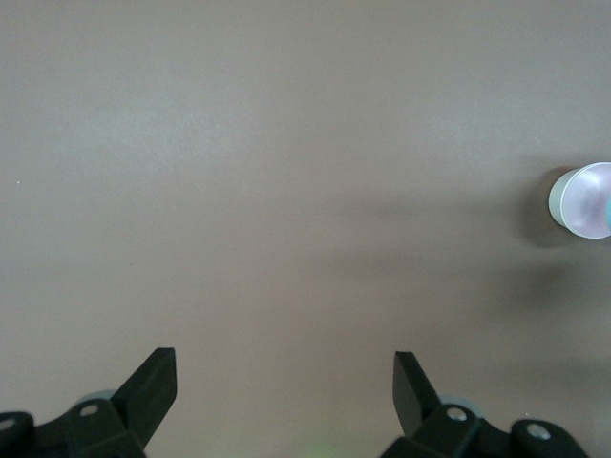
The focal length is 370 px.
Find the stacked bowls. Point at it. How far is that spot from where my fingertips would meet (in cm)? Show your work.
Where the fingertips would meet: pixel (285, 373), depth: about 16.4 cm
Stacked bowls: pixel (583, 198), depth: about 57.0 cm
Ahead = object depth - fingertip depth = 57.0 - 16.4 = 40.6 cm
Right of the fingertips: about 43.8 cm
Down from the fingertips: about -11.5 cm
Total distance = sqrt(ahead^2 + right^2 + down^2) = sqrt(40.6^2 + 43.8^2 + (-11.5)^2) = 60.8 cm
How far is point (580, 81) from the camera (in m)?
0.59
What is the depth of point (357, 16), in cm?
55.4
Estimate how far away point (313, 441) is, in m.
0.67
